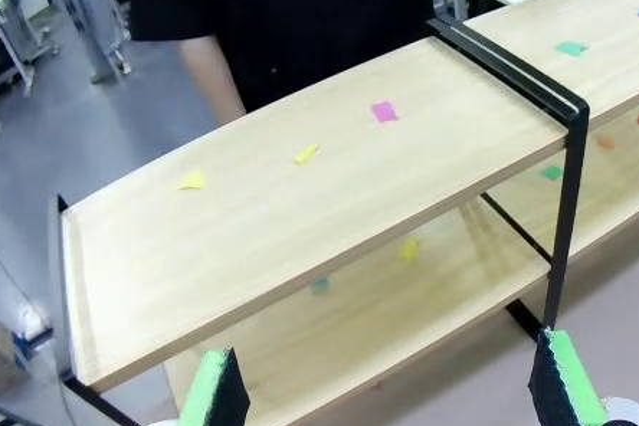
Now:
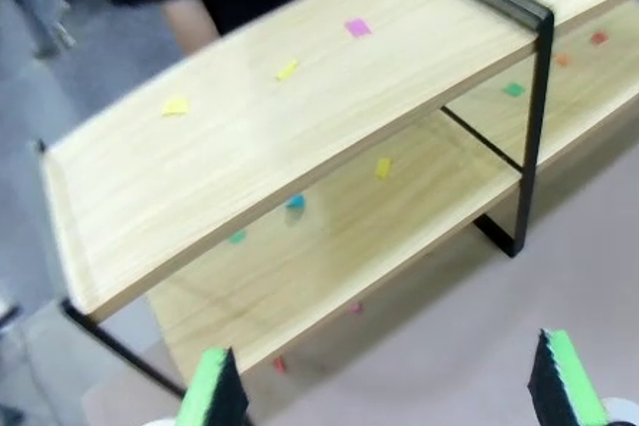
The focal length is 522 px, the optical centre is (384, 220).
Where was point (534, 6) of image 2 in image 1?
[569, 97]
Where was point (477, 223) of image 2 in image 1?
[508, 308]
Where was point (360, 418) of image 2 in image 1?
out of view
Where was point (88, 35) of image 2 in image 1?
[147, 66]
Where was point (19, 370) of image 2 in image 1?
[48, 389]
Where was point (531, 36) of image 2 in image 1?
[562, 131]
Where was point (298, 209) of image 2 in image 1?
[321, 287]
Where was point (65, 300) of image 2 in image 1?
[68, 369]
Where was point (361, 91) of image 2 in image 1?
[381, 183]
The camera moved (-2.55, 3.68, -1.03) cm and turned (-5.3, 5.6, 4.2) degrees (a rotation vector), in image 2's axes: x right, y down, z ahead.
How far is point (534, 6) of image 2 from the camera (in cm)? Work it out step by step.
Match in image 1: (569, 97)
Lens distortion: too large to triangulate
Depth: about 38.8 cm
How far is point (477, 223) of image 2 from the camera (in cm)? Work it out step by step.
Match in image 1: (508, 308)
Lens distortion: small
Without the rotation = (508, 308) rotated by (5.3, -5.6, -4.2) degrees = (458, 251)
Disparity in y = 251 - 223 = 28 px
Pixels from centre = 251 - 220 = 31 px
Depth = (focal length * move down - pixels from centre * move ahead) / disparity = (522 * 3.68 - 31 * (-1.03)) / 28 = (1920.96 - (-31.93)) / 28 = 1952.89 / 28 = 69.7 cm
